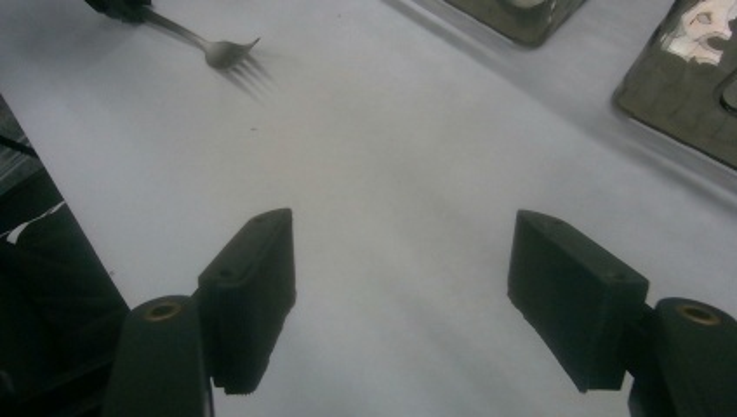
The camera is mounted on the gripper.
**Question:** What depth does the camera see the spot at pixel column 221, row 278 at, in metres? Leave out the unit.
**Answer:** 0.068

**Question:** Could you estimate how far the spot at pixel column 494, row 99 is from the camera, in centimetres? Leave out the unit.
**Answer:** 21.3

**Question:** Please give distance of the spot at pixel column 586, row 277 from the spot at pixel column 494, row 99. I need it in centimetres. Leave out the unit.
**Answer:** 16.3

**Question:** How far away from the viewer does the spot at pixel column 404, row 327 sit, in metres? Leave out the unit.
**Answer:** 0.179

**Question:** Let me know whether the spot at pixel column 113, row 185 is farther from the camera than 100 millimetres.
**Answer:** yes

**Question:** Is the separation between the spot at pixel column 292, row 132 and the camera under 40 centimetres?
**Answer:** yes

